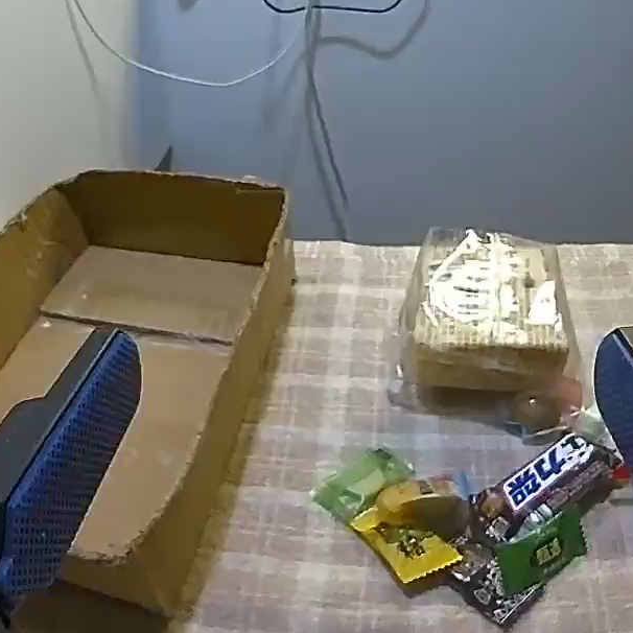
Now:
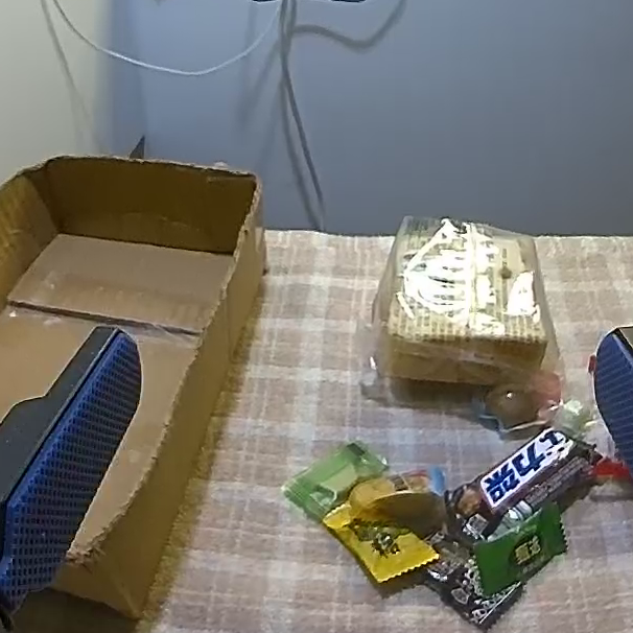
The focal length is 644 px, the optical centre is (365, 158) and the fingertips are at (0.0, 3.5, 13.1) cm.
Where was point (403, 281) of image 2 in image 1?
[429, 291]
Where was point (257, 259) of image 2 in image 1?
[286, 270]
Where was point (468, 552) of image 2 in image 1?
[491, 553]
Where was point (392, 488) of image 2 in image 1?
[417, 491]
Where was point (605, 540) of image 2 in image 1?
[624, 542]
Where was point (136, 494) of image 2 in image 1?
[171, 498]
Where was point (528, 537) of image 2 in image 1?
[549, 539]
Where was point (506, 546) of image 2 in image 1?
[527, 548]
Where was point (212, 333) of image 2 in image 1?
[244, 342]
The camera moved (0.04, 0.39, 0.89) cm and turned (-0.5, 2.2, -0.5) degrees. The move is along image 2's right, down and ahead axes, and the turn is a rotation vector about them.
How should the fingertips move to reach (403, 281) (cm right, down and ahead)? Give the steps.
In image 1: (429, 291)
Lens distortion: small
With the camera's turn undone = (429, 291) rotated by (0.5, -2.2, 0.5) degrees = (403, 285)
Shift in y = 285 - 281 = 4 px, too small to triangulate
Depth: about 33.3 cm
Right of the camera = (x - centre x) * depth / focal length = (403 - 365) * 33.3 / 644 = 2.0 cm
Down from the camera = (y - centre y) * depth / focal length = (281 - 158) * 33.3 / 644 = 6.4 cm
Offset = (right, down, depth) - fingertips = (2.0, 6.4, 33.3) - (0.0, 3.5, 13.1) = (2.0, 2.9, 20.2) cm
Would the fingertips close on that exact spot? no
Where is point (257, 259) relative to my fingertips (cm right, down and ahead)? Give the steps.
In image 1: (286, 270)
Lens distortion: small
With the camera's turn undone = (286, 270) rotated by (0.5, -2.2, 0.5) degrees = (260, 264)
Shift in y = 264 - 259 = 5 px, too small to triangulate
Depth: about 37.0 cm
Right of the camera = (x - centre x) * depth / focal length = (257 - 365) * 37.0 / 644 = -6.2 cm
Down from the camera = (y - centre y) * depth / focal length = (259 - 158) * 37.0 / 644 = 5.8 cm
Offset = (right, down, depth) - fingertips = (-6.2, 5.8, 37.0) - (0.0, 3.5, 13.1) = (-6.2, 2.3, 23.9) cm
Would the fingertips close on that exact spot? no
